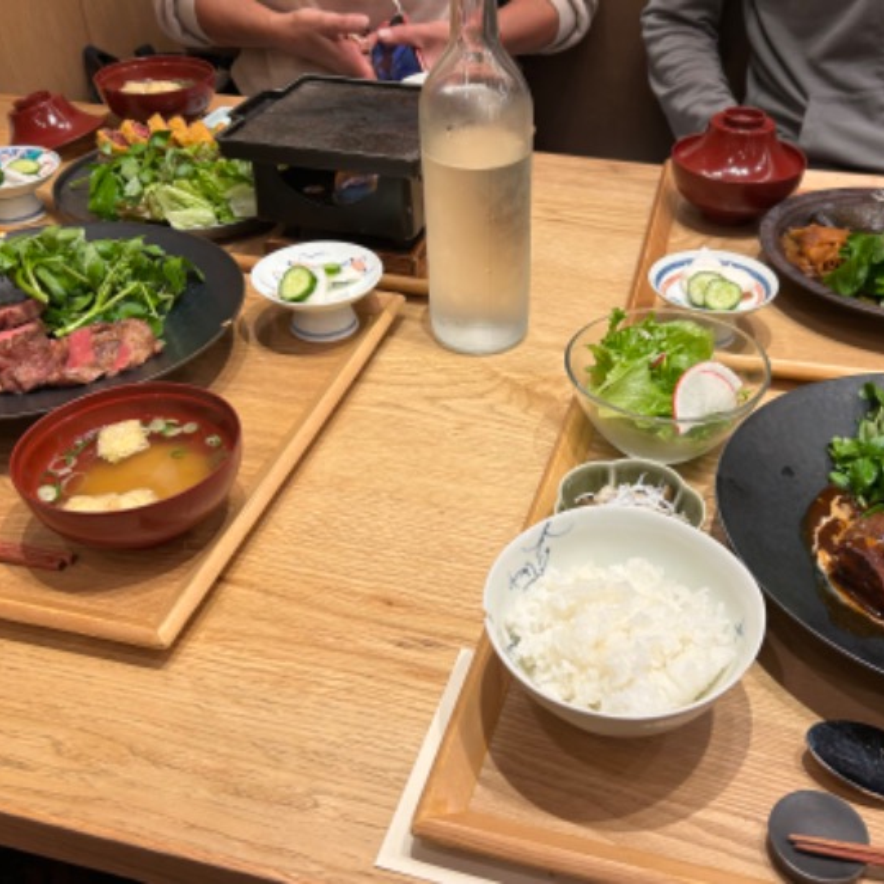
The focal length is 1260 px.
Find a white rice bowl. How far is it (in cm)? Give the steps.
Pixel: (622, 619)
Endpoints: (484, 596), (760, 642)
Apparent size = √((760 - 484)² + (642 - 596)²) = 280 px
True size ≈ 11.7 cm
Depth = focal length · true size / apparent size = 1260 · 11.7 / 280 = 52.6 cm
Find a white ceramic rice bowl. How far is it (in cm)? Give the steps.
Pixel: (619, 546)
Endpoints: (491, 569), (763, 625)
Apparent size = √((763 - 491)² + (625 - 569)²) = 278 px
True size ≈ 12.3 cm
Depth = focal length · true size / apparent size = 1260 · 12.3 / 278 = 55.7 cm
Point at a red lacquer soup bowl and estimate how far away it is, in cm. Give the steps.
Pixel: (130, 464)
Endpoints: (15, 487), (241, 440)
Apparent size = √((241 - 15)² + (487 - 440)²) = 231 px
True size ≈ 11.5 cm
Depth = focal length · true size / apparent size = 1260 · 11.5 / 231 = 62.7 cm
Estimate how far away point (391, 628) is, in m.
0.58
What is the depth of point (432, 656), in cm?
56.9
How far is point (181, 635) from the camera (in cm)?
57.7
